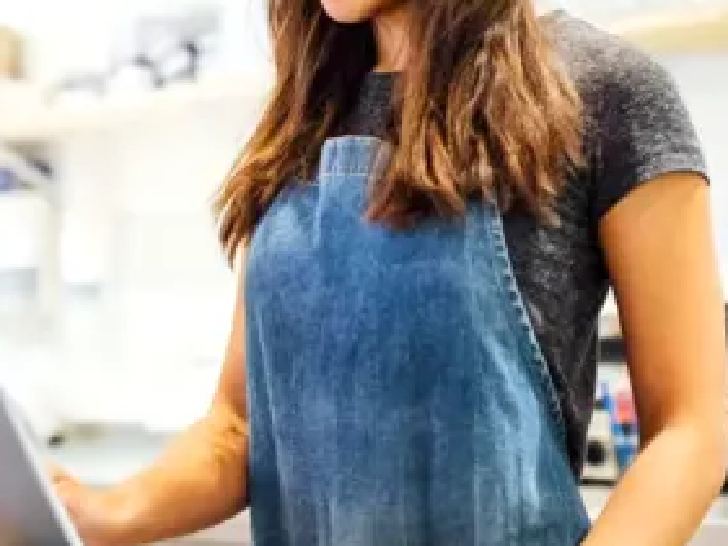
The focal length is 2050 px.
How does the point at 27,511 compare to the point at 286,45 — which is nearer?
the point at 27,511

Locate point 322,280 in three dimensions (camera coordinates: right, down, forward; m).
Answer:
(-0.03, 0.01, 1.50)

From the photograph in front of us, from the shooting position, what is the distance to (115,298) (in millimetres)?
4013

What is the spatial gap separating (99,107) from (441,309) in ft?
7.67

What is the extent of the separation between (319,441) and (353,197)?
7.1 inches

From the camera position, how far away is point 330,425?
1.50 meters

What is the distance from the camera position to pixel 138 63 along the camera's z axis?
3.76m

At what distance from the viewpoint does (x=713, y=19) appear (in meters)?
2.81

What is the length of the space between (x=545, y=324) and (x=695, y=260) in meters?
0.12

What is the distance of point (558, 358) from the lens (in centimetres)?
150

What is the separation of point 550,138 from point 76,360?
266cm

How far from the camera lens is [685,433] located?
143cm

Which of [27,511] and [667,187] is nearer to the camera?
[27,511]

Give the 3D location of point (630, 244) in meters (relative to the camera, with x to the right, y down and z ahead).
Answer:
(0.19, -0.02, 1.44)

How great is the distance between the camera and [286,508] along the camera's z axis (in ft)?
5.09

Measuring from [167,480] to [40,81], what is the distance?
2692mm

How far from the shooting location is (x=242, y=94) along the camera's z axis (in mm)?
3556

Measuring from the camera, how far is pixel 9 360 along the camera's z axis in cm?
380

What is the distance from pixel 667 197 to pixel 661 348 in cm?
11

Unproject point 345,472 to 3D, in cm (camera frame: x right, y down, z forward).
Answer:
(-1, 15, 150)
